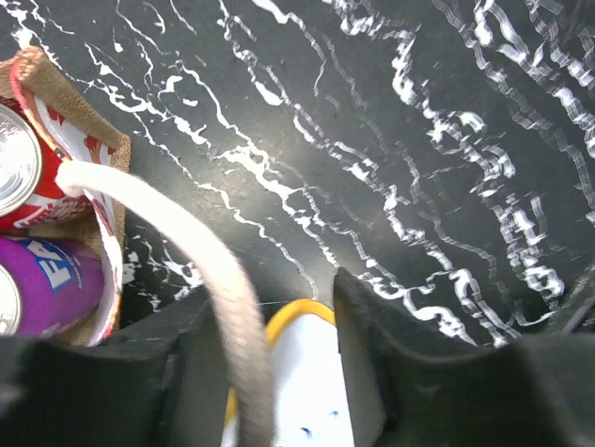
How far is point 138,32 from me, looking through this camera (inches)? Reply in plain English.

From where the picture was taken, point 138,32 is about 11.2 in away.

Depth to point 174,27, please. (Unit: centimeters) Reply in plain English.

The camera is separated from point 174,27 by 29.2 cm.

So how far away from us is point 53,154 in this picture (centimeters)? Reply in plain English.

In this image, the depth of point 53,154 is roughly 17.0 cm.

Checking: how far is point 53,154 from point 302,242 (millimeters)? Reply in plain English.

The real-world distance between point 53,154 and point 302,242 is approximately 187 mm.

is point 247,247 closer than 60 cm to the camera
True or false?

true

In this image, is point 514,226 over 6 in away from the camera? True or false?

true

